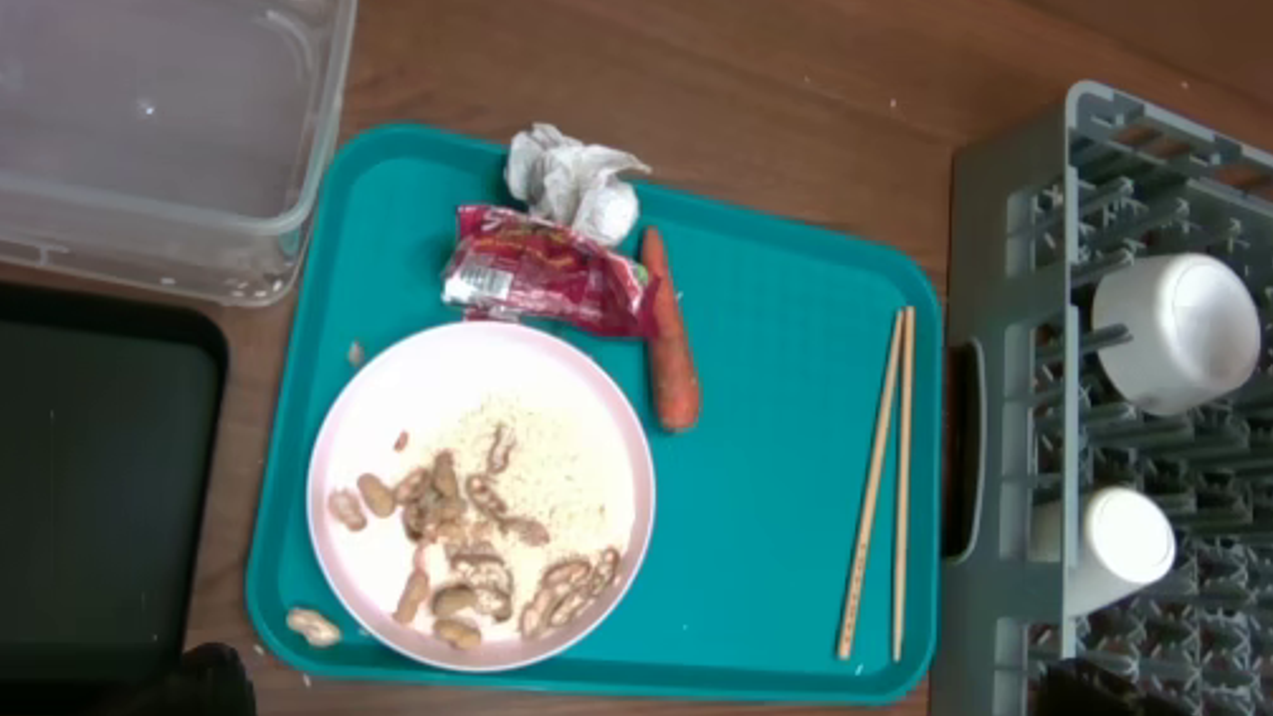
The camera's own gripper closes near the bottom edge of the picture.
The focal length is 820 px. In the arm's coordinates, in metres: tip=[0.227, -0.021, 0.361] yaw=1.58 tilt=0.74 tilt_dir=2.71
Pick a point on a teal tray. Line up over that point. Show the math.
Teal tray: pixel (770, 603)
Spot straight below the gripper: (389, 591)
Offset right in the picture ≈ 0.229 m
Offset up in the picture ≈ -0.006 m
Picture right, in the arm's axes = (cos(yaw), sin(yaw)) = (cos(1.58), sin(1.58)) = (-0.009, 1.000)
Picture up, in the arm's axes = (-sin(yaw), cos(yaw)) = (-1.000, -0.009)
Move = offset right * picture right + offset up * picture up = 0.229 * (-0.009, 1.000) + (-0.006) * (-1.000, -0.009) = (0.004, 0.229) m
Target = tip + move = (0.227, -0.021) + (0.004, 0.229) = (0.231, 0.208) m
Distance to move = sqrt(0.004^2 + 0.229^2) = 0.229 m
Lined up before the move (within 0.02 m)? 0.229 >= 0.02, so no
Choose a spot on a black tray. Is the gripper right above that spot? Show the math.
Black tray: pixel (8, 499)
Spot straight below the gripper: (389, 591)
Offset right in the picture ≈ -0.176 m
Offset up in the picture ≈ 0.042 m
Picture right, in the arm's axes = (cos(yaw), sin(yaw)) = (cos(1.58), sin(1.58)) = (-0.009, 1.000)
Picture up, in the arm's axes = (-sin(yaw), cos(yaw)) = (-1.000, -0.009)
Move = offset right * picture right + offset up * picture up = -0.176 * (-0.009, 1.000) + 0.042 * (-1.000, -0.009) = (-0.040, -0.176) m
Target = tip + move = (0.227, -0.021) + (-0.040, -0.176) = (0.187, -0.197) m
Distance to move = sqrt((-0.040)^2 + (-0.176)^2) = 0.180 m
Lined up (within 0.02 m)? 0.180 >= 0.02, so no
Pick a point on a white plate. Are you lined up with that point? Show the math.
White plate: pixel (403, 398)
Spot straight below the gripper: (389, 591)
Offset right in the picture ≈ 0.000 m
Offset up in the picture ≈ 0.103 m
Picture right, in the arm's axes = (cos(yaw), sin(yaw)) = (cos(1.58), sin(1.58)) = (-0.009, 1.000)
Picture up, in the arm's axes = (-sin(yaw), cos(yaw)) = (-1.000, -0.009)
Move = offset right * picture right + offset up * picture up = 0.000 * (-0.009, 1.000) + 0.103 * (-1.000, -0.009) = (-0.103, -0.001) m
Target = tip + move = (0.227, -0.021) + (-0.103, -0.001) = (0.124, -0.022) m
Distance to move = sqrt((-0.103)^2 + (-0.001)^2) = 0.103 m
Lined up (within 0.02 m)? 0.103 >= 0.02, so no
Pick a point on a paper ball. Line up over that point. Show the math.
Paper ball: pixel (570, 180)
Spot straight below the gripper: (389, 591)
Offset right in the picture ≈ 0.076 m
Offset up in the picture ≈ 0.221 m
Picture right, in the arm's axes = (cos(yaw), sin(yaw)) = (cos(1.58), sin(1.58)) = (-0.009, 1.000)
Picture up, in the arm's axes = (-sin(yaw), cos(yaw)) = (-1.000, -0.009)
Move = offset right * picture right + offset up * picture up = 0.076 * (-0.009, 1.000) + 0.221 * (-1.000, -0.009) = (-0.222, 0.074) m
Target = tip + move = (0.227, -0.021) + (-0.222, 0.074) = (0.005, 0.053) m
Distance to move = sqrt((-0.222)^2 + 0.074^2) = 0.234 m
Lined up before the move (within 0.02 m)? 0.234 >= 0.02, so no
